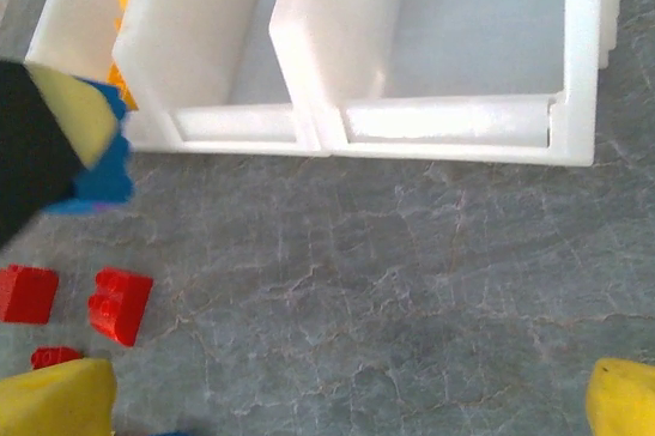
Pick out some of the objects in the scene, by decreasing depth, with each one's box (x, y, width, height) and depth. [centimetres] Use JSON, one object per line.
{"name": "yellow toy brick", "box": [108, 62, 30, 48], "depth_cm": 36.7}
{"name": "red toy brick", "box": [89, 268, 64, 78], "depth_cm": 30.4}

